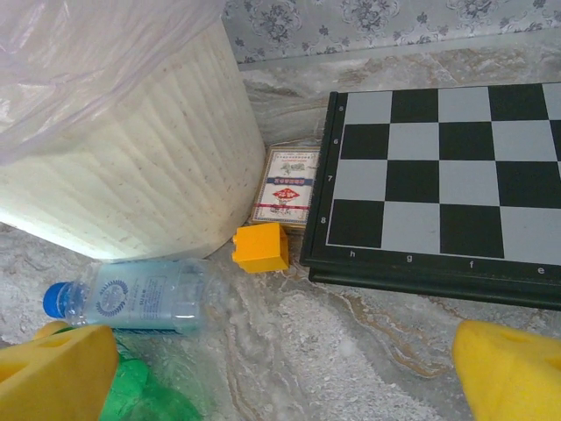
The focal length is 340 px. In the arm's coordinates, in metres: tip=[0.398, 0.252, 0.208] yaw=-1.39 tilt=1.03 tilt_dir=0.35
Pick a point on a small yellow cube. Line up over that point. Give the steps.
Small yellow cube: pixel (261, 245)
Where the gripper would land: (355, 393)
Offset right in the picture ≈ -0.059 m
Offset up in the picture ≈ 0.109 m
Picture right, in the arm's axes = (cos(yaw), sin(yaw)) = (cos(-1.39), sin(-1.39)) = (0.180, -0.984)
Picture up, in the arm's axes = (-sin(yaw), cos(yaw)) = (0.984, 0.180)
Move = offset right · picture right + offset up · picture up = -0.059 · (0.180, -0.984) + 0.109 · (0.984, 0.180) = (0.097, 0.078) m
Goal = tip + move = (0.398, 0.252) + (0.097, 0.078) = (0.495, 0.330) m
Distance to move = √(0.097² + 0.078²) = 0.124 m
Lined up to begin with (within 0.02 m)? 0.124 ≥ 0.02, so no
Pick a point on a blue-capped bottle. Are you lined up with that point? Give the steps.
Blue-capped bottle: pixel (145, 296)
Where the gripper would land: (355, 393)
Offset right in the picture ≈ -0.143 m
Offset up in the picture ≈ 0.066 m
Picture right, in the arm's axes = (cos(yaw), sin(yaw)) = (cos(-1.39), sin(-1.39)) = (0.180, -0.984)
Picture up, in the arm's axes = (-sin(yaw), cos(yaw)) = (0.984, 0.180)
Move = offset right · picture right + offset up · picture up = -0.143 · (0.180, -0.984) + 0.066 · (0.984, 0.180) = (0.039, 0.153) m
Goal = tip + move = (0.398, 0.252) + (0.039, 0.153) = (0.437, 0.405) m
Distance to move = √(0.039² + 0.153²) = 0.158 m
Lined up (within 0.02 m)? 0.158 ≥ 0.02, so no
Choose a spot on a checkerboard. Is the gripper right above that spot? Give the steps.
Checkerboard: pixel (439, 179)
Where the gripper would land: (355, 393)
Offset right in the picture ≈ 0.087 m
Offset up in the picture ≈ 0.140 m
Picture right, in the arm's axes = (cos(yaw), sin(yaw)) = (cos(-1.39), sin(-1.39)) = (0.180, -0.984)
Picture up, in the arm's axes = (-sin(yaw), cos(yaw)) = (0.984, 0.180)
Move = offset right · picture right + offset up · picture up = 0.087 · (0.180, -0.984) + 0.140 · (0.984, 0.180) = (0.153, -0.060) m
Goal = tip + move = (0.398, 0.252) + (0.153, -0.060) = (0.551, 0.192) m
Distance to move = √(0.153² + (-0.060)²) = 0.164 m
Lined up (within 0.02 m)? 0.164 ≥ 0.02, so no
